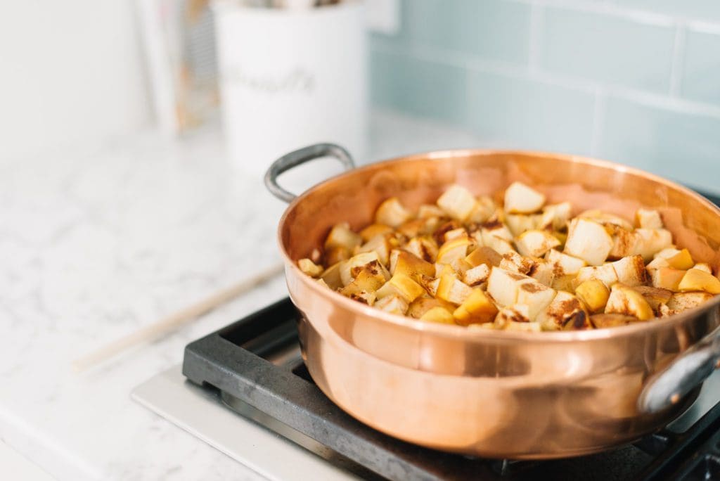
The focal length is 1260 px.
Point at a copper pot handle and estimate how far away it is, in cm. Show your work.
Pixel: (301, 159)
Edge pixels: (265, 182), (342, 148)
Size in the image = sqrt((342 - 265)^2 + (182 - 148)^2) = 84 px
Actual size ≈ 5.2 cm
Distance = focal length * actual size / size in the image = 1260 * 5.2 / 84 = 78.0 cm
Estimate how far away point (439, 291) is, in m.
0.681
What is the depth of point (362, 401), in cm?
64.8
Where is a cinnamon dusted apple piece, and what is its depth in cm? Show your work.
Pixel: (588, 241)
Edge pixels: (569, 226), (607, 258)
Size in the image = sqrt((607 - 569)^2 + (258 - 226)^2) = 50 px
Actual size ≈ 2.9 cm
Distance = focal length * actual size / size in the image = 1260 * 2.9 / 50 = 73.1 cm
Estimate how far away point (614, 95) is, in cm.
98.6
